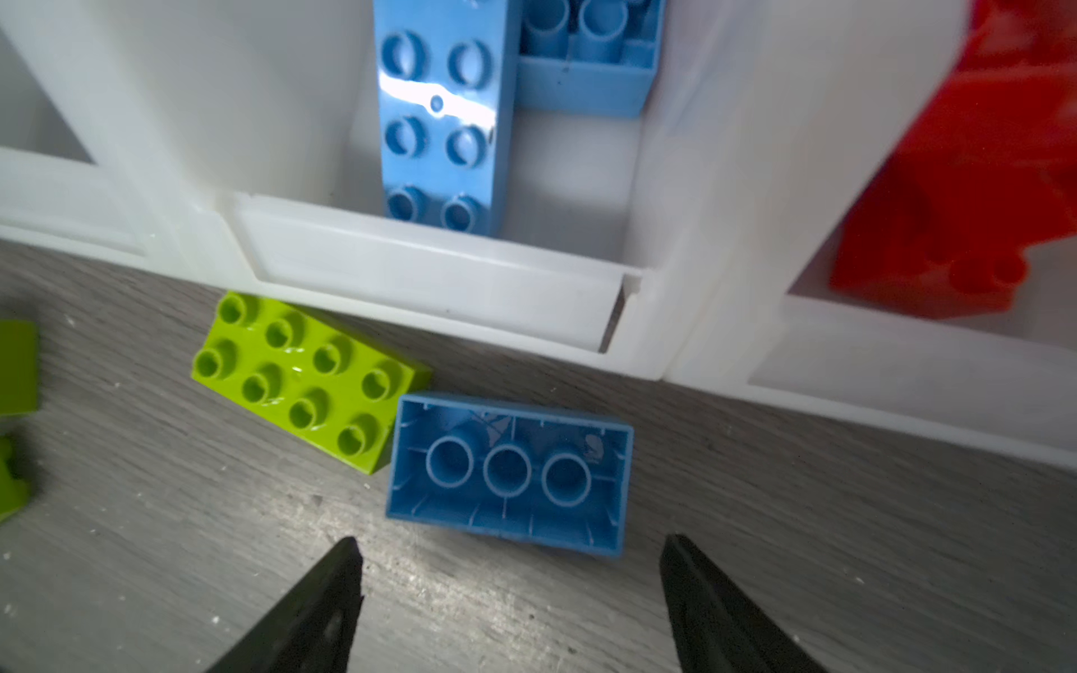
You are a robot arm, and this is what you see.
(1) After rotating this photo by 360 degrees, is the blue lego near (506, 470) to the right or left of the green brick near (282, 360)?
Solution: right
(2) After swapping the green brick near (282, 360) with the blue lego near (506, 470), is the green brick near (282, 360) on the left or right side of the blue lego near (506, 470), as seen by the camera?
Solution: right
